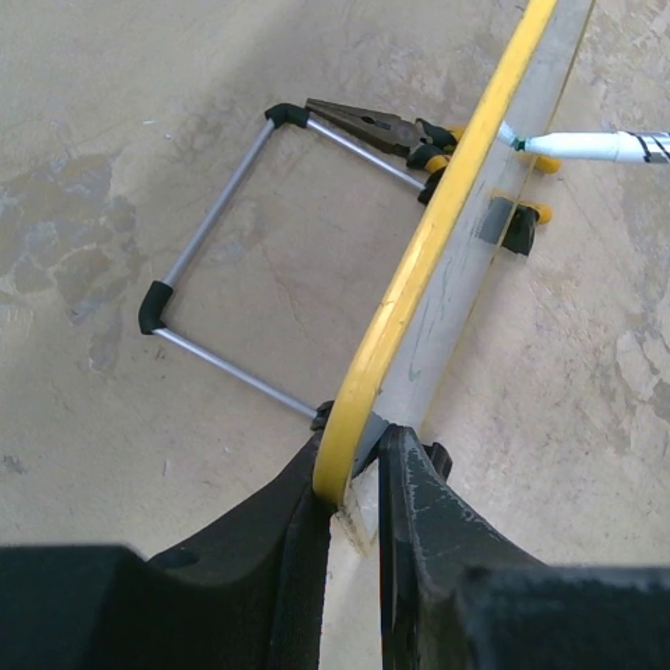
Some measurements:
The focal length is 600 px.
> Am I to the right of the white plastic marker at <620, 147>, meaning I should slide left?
no
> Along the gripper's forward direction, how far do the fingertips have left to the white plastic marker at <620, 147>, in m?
0.089
